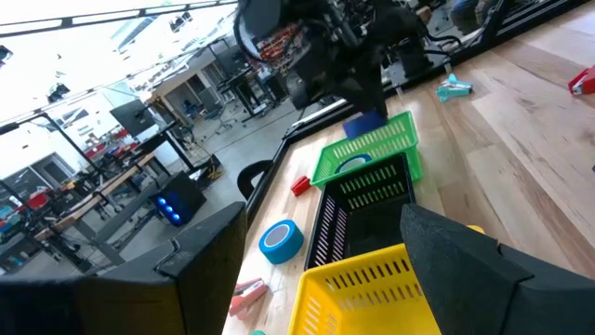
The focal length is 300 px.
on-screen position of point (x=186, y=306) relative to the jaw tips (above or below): below
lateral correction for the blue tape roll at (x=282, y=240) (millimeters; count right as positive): -35
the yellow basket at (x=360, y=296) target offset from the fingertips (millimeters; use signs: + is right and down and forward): 44, 144, 119
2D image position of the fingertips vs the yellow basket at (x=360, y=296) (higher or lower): higher
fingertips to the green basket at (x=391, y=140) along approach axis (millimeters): 357
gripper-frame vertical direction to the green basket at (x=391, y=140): down
